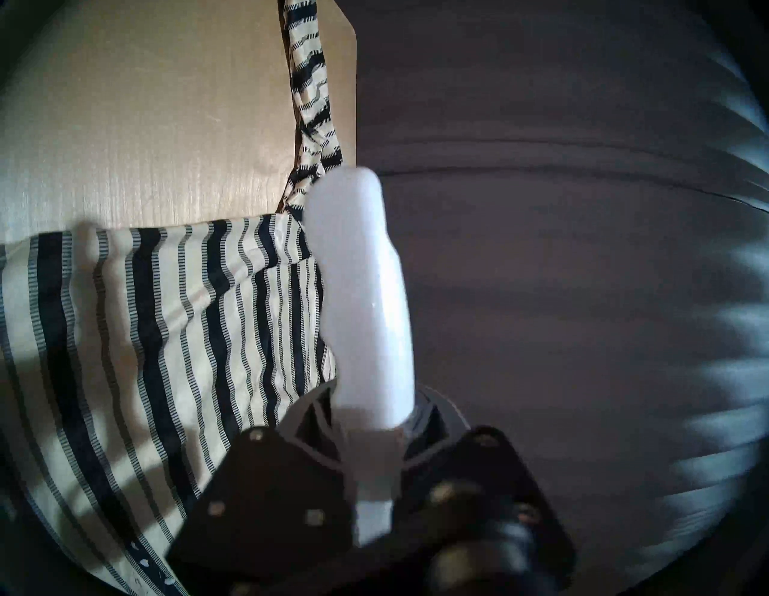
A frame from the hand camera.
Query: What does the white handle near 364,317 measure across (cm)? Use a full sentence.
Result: Width-wise, the white handle near 364,317 comes in at 2.4 centimeters.
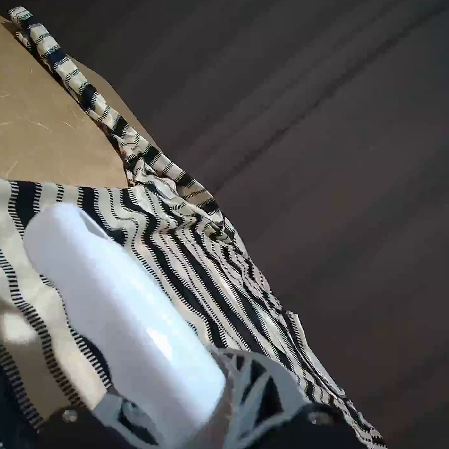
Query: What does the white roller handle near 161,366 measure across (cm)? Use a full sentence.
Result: Width-wise, the white roller handle near 161,366 comes in at 2.6 centimeters.
